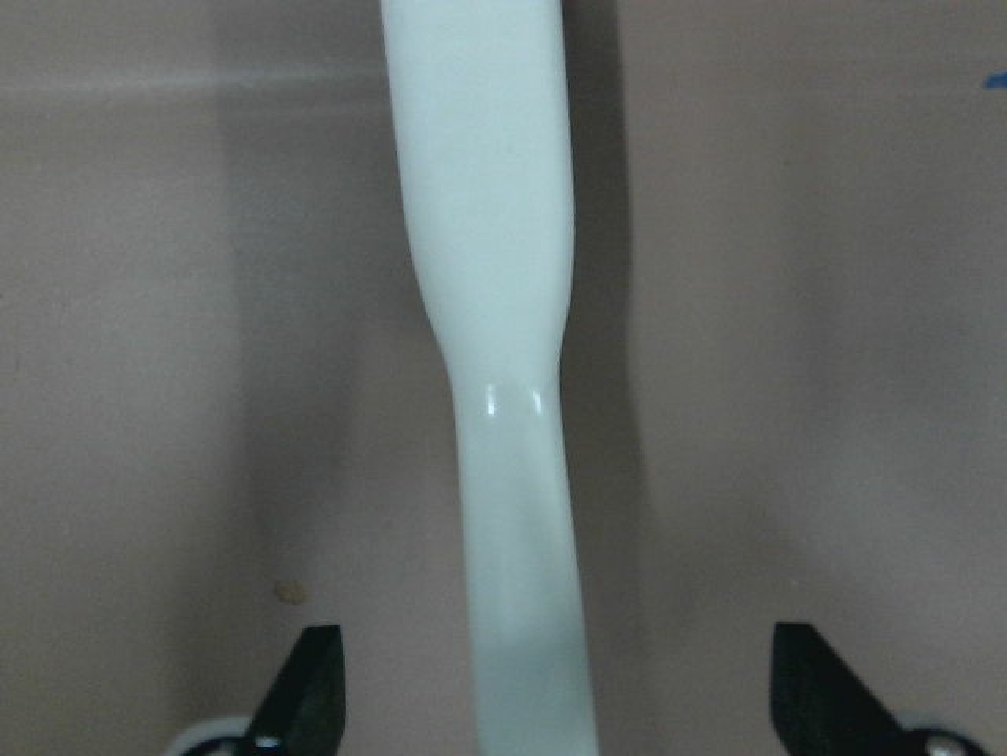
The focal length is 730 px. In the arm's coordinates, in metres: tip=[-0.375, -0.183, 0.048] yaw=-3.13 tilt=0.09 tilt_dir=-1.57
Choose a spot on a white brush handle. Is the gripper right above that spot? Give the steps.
White brush handle: at (477, 71)
Where the gripper would land: (564, 642)
Error right in the picture: about -0.017 m
Error up in the picture: about 0.125 m
Picture right, in the arm's axes = (cos(yaw), sin(yaw)) = (cos(-3.13), sin(-3.13)) = (-1.000, -0.012)
Picture up, in the arm's axes = (-sin(yaw), cos(yaw)) = (0.012, -1.000)
Move = error right * picture right + error up * picture up = -0.017 * (-1.000, -0.012) + 0.125 * (0.012, -1.000) = (0.019, -0.125) m
New position = tip + move = (-0.375, -0.183) + (0.019, -0.125) = (-0.356, -0.308) m
Length of the move = sqrt(0.019^2 + (-0.125)^2) = 0.126 m
Lined up (within 0.02 m)? 0.126 >= 0.02, so no
